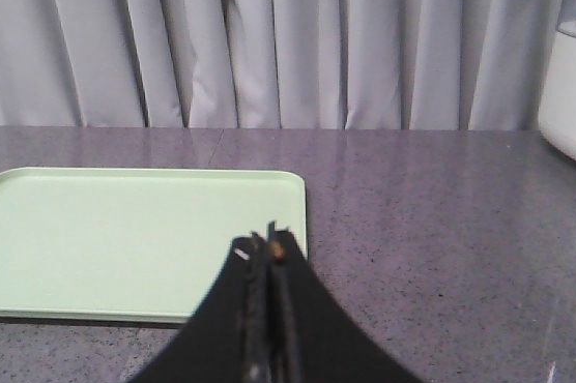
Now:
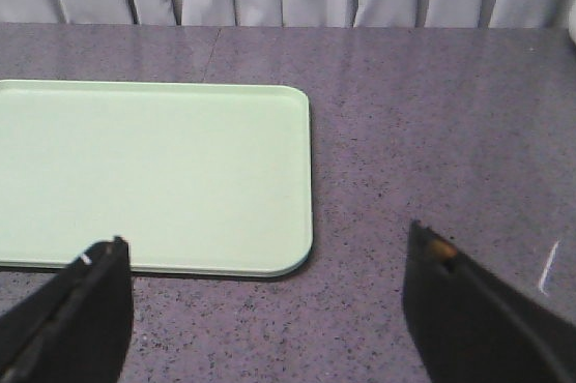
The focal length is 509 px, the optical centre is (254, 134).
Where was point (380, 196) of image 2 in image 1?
[372, 261]
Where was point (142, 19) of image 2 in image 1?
[153, 122]
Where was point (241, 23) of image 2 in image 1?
[243, 125]
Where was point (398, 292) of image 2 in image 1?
[390, 340]
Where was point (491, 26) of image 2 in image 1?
[470, 128]
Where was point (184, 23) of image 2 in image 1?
[191, 125]
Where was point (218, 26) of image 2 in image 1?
[221, 128]
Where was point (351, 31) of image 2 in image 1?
[343, 132]
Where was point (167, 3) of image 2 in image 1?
[176, 109]
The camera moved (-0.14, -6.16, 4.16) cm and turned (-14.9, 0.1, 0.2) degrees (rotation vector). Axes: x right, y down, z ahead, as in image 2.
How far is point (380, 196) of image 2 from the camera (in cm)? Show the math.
Same point in image 1: (372, 261)
Lens distortion: small
With the camera's turn undone = (372, 261) rotated by (14.9, -0.1, -0.2) degrees = (368, 126)
Parallax in y = 126 - 196 = -70 px
Pixels from centre = 126 - 134 = -8 px
Depth = (focal length · move down - pixels from centre · move ahead) / parallax = (509 · (-6.16) - (-8) · 4.16) / (-70) = (-3135.44 - (-33.28)) / (-70) = -3102.16 / (-70) = 44.3 cm
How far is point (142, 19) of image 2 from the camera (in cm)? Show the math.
Same point in image 1: (153, 122)
Lens distortion: small
With the camera's turn undone = (153, 122) rotated by (14.9, -0.1, -0.2) degrees = (148, -14)
Parallax in y = -14 - 19 = -33 px
Pixels from centre = -14 - 134 = -148 px
Depth = (focal length · move down - pixels from centre · move ahead) / parallax = (509 · (-6.16) - (-148) · 4.16) / (-33) = (-3135.44 - (-615.68)) / (-33) = -2519.76 / (-33) = 76.4 cm
